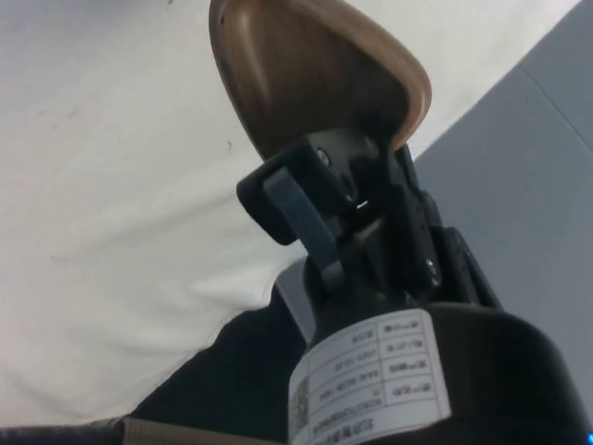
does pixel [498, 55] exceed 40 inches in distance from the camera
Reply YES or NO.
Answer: NO
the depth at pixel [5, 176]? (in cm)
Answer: about 35 centimeters
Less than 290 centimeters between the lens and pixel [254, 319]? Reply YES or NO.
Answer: YES
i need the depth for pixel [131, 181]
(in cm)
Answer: about 42 centimeters
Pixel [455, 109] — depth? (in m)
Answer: about 0.59 meters
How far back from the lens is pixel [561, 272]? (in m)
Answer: about 1.02 meters
